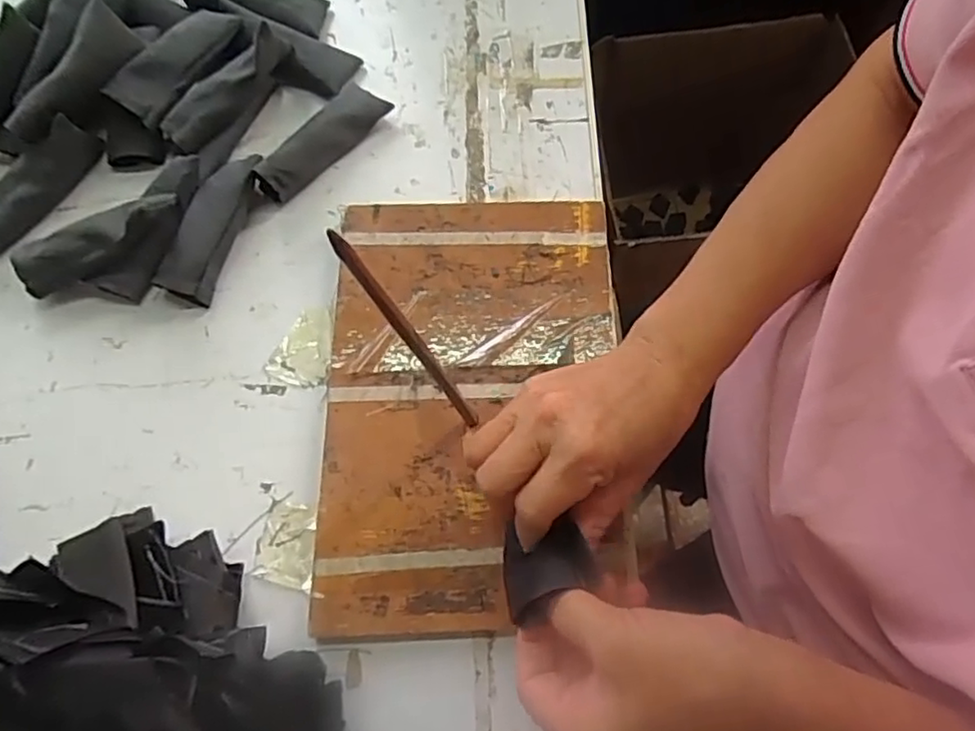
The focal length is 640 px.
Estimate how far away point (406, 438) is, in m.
0.393
